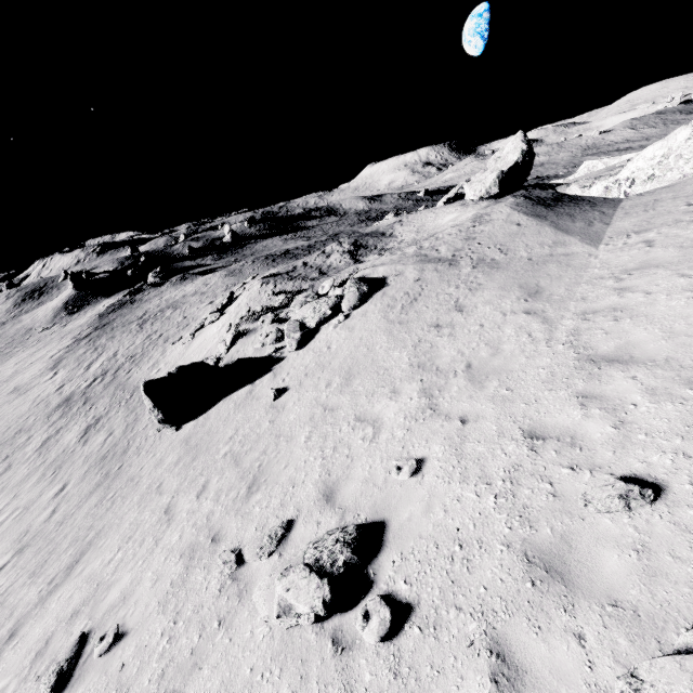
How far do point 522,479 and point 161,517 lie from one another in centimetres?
923

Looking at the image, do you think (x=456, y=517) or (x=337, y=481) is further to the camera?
(x=337, y=481)

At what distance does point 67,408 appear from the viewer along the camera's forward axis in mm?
23797

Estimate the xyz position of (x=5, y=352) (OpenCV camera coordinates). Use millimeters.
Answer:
(-45731, 800, 46531)

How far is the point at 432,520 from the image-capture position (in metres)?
5.36

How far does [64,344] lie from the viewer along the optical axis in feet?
133

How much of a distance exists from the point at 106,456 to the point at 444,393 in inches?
619

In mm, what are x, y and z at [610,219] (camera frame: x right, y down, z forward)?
(9898, -4776, 13008)

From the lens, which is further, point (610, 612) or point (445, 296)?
point (445, 296)

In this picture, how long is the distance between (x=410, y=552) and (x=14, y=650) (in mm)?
9801

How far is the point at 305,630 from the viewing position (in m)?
4.87

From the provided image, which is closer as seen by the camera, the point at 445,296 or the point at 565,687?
the point at 565,687

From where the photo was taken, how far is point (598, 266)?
1008cm

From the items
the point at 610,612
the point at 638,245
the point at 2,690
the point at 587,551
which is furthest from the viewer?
the point at 638,245

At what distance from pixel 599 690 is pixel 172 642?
20.4 ft

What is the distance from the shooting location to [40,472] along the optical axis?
1755cm

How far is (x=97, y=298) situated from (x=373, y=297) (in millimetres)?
58622

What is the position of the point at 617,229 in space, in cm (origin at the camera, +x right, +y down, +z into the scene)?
(930, -403, 1188)

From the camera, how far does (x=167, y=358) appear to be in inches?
935

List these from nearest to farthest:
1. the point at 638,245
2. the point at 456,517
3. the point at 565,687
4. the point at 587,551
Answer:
the point at 565,687
the point at 587,551
the point at 456,517
the point at 638,245

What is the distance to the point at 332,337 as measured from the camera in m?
14.0

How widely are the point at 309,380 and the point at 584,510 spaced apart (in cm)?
887

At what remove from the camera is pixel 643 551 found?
12.0 feet
